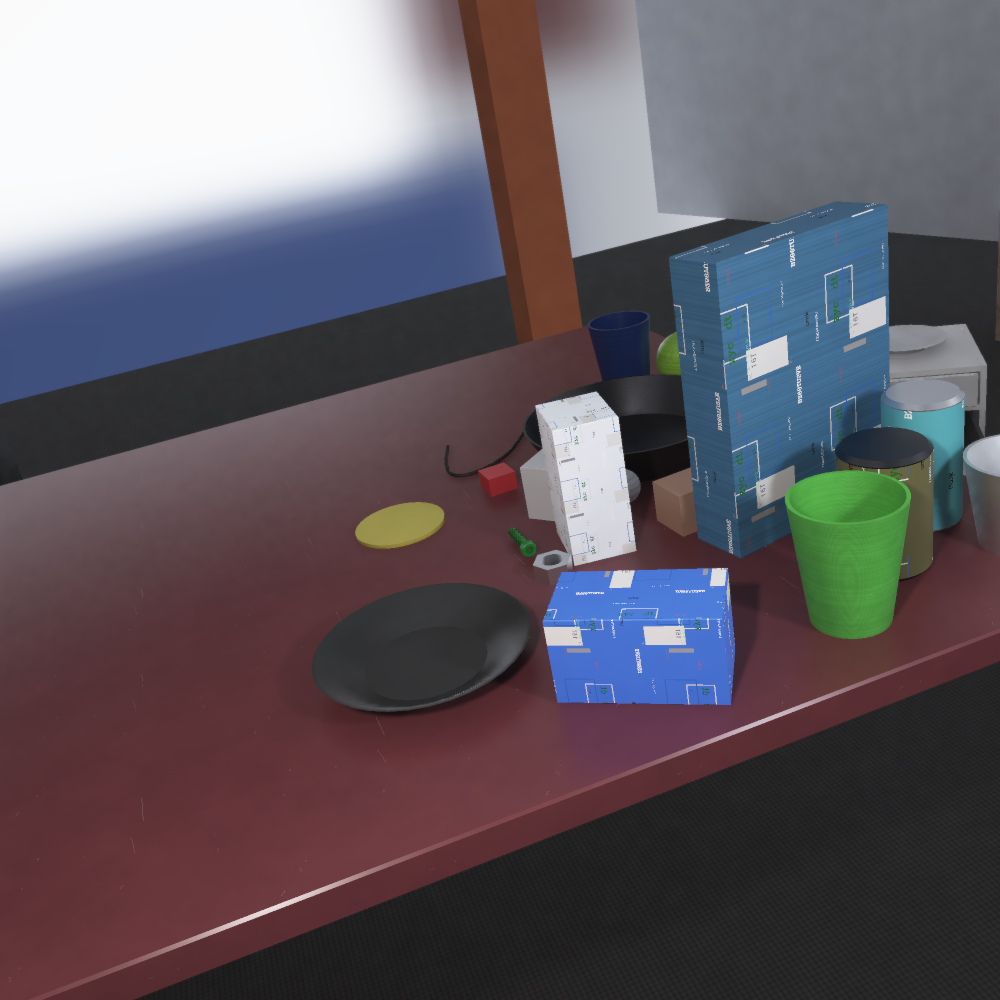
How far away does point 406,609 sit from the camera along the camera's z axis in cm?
88.9

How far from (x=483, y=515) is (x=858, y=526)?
45.2cm

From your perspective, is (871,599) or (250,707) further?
(250,707)

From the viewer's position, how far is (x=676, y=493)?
0.938 meters

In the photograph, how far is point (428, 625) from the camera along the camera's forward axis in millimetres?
877

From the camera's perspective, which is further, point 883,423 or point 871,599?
point 883,423

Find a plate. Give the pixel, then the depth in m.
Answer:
[421, 647], 0.849 m

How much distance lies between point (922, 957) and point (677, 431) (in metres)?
0.809

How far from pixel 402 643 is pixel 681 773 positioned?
0.277 metres

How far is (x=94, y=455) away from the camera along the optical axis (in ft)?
12.859

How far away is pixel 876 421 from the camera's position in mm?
934

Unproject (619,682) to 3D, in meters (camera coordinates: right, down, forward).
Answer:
(0.087, 0.133, 0.731)

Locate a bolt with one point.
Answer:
(523, 543)

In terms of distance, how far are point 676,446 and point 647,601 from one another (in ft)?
1.151

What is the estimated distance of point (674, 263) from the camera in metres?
0.824

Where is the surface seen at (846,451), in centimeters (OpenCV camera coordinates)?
(27.7, -3.9, 80.1)

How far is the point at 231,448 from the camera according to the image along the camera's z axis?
1.402m

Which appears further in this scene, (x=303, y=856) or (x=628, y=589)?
(x=628, y=589)

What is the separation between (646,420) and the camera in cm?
121.5
